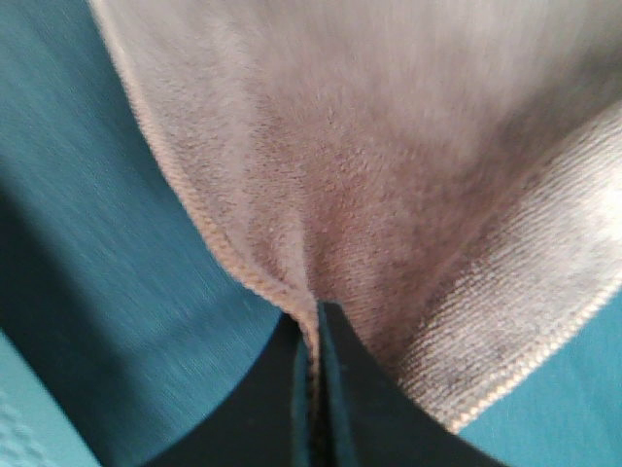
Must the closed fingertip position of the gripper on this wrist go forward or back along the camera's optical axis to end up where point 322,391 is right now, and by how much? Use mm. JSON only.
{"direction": "back", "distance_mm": 26}

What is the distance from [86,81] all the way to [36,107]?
2.4cm

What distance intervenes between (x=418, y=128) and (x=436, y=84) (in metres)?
0.022

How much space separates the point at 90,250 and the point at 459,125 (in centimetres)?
18.0

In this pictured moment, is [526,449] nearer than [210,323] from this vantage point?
No

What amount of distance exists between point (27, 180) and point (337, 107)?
0.142 m

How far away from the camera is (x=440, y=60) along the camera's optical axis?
0.721 ft

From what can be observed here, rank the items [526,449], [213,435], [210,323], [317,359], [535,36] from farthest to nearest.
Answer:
[526,449]
[210,323]
[535,36]
[317,359]
[213,435]

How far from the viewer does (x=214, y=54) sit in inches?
8.05

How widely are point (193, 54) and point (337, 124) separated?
0.069m

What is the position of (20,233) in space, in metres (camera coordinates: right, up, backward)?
(-0.131, -0.010, -0.220)

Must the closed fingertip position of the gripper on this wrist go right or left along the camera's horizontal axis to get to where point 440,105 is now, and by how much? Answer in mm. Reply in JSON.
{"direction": "right", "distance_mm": 61}

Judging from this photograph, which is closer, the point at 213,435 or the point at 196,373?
the point at 213,435

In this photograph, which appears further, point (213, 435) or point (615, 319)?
point (615, 319)

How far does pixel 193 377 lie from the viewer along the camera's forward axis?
0.247 metres

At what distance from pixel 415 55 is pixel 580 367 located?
19.3 cm

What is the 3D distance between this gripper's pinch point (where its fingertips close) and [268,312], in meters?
0.124

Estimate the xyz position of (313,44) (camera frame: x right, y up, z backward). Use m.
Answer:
(0.002, 0.075, -0.215)

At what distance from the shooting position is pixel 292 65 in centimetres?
21.6

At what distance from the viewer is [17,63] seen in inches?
8.02

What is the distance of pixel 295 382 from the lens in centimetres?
8.3

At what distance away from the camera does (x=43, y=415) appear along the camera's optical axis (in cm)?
23.6

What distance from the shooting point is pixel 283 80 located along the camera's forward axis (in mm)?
216

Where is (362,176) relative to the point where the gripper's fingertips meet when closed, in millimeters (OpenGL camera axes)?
(25, 48, -99)

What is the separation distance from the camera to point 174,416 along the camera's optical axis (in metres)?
0.251

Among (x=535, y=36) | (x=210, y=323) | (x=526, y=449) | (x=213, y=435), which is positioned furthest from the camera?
(x=526, y=449)

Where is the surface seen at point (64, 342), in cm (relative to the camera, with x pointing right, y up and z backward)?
(-11.9, -6.4, -23.5)
